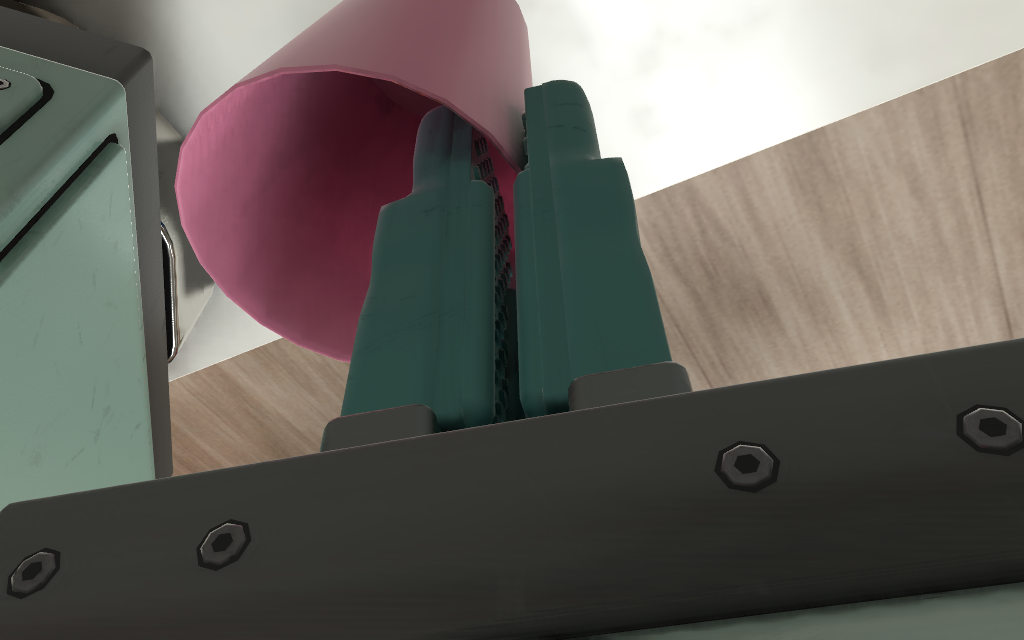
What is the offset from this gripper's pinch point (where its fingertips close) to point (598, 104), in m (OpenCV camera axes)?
(0.033, -0.053, 0.157)

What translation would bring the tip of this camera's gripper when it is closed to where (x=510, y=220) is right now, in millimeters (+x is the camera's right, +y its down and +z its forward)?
(-1, 9, 21)

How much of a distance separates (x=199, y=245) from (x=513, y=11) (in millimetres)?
88

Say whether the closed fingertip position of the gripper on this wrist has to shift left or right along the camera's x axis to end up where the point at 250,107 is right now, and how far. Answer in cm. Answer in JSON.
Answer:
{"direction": "left", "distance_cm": 5.1}

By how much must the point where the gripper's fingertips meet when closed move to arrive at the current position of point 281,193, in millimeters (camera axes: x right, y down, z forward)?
(-50, 3, 20)

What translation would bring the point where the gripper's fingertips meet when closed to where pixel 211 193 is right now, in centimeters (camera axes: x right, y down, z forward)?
(-5.7, 0.7, -0.1)

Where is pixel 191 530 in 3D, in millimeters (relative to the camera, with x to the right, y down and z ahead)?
(-28, 18, 69)

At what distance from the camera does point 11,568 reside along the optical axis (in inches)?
2.77

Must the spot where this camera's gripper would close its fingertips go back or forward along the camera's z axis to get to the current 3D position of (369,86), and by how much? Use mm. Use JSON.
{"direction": "forward", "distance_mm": 55}

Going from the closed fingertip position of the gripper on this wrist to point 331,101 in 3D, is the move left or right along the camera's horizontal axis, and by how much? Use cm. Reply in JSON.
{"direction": "left", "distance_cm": 4.4}

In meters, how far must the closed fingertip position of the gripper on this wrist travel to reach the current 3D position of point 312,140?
0.057

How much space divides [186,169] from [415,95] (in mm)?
85

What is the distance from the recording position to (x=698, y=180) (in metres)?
1.314

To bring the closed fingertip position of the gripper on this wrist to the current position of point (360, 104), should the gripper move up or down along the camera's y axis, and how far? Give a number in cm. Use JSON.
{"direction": "up", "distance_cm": 2.4}

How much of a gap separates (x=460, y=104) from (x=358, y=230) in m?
0.068

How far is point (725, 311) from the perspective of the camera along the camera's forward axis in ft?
4.919

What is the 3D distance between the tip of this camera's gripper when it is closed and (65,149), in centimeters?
13.2

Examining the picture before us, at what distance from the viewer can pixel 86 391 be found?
25.5cm

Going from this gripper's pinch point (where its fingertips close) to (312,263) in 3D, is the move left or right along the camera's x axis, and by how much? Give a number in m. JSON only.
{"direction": "left", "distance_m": 0.044}

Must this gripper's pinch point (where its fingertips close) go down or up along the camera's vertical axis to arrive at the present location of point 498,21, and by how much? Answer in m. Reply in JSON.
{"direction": "up", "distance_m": 0.031}
